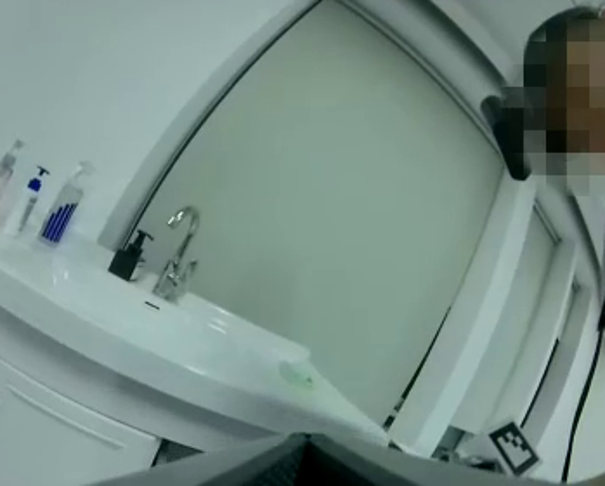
Q: Is point (123,111) farther from the camera than point (349,68), or is it the other way around?
1) point (123,111)
2) point (349,68)
A: 2
Q: depth of point (394,172)
1) 0.71 m
2) 1.28 m
A: 2
Q: Depth estimate for the tap at (172,282), please.
1) 0.36 m
2) 0.68 m
3) 1.30 m
4) 2.46 m
A: 2
Q: Range to point (373,311)?
1) 1.19 m
2) 1.67 m
3) 0.85 m
A: 1
Q: Can you tell how far point (352,98) is from the camera?
1) 1.25 m
2) 0.14 m
3) 0.60 m
4) 0.29 m
A: 1
Q: Let me know the depth of point (510,184).
1) 1.50 m
2) 0.75 m
A: 1
